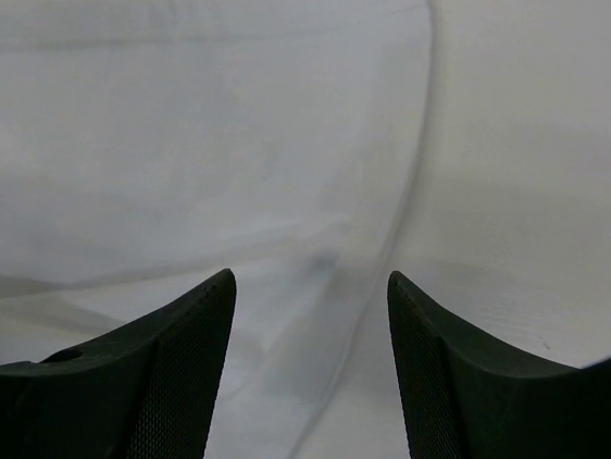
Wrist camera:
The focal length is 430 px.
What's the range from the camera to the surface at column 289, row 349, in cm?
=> approximately 24.1cm
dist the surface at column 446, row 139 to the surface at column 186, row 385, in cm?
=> approximately 18.5cm
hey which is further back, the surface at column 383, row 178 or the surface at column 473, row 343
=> the surface at column 383, row 178
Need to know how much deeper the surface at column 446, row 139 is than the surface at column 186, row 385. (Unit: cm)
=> approximately 12.8cm
